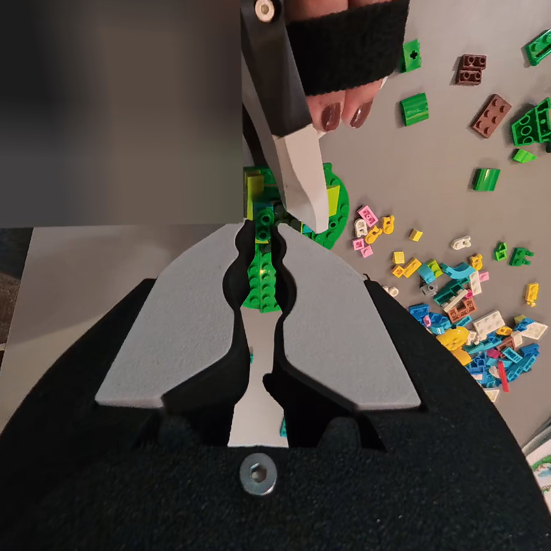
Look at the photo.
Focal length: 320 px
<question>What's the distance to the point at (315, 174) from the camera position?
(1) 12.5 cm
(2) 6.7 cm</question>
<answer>1</answer>
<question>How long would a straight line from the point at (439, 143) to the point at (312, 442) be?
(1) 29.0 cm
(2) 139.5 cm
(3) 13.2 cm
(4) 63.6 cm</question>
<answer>1</answer>
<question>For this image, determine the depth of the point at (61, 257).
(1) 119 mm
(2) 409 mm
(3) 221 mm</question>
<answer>3</answer>
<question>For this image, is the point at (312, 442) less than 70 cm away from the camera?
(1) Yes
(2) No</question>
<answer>1</answer>
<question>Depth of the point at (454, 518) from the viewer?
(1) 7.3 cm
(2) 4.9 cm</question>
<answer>2</answer>
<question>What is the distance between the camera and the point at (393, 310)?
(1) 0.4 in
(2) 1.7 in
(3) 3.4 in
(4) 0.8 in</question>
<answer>3</answer>
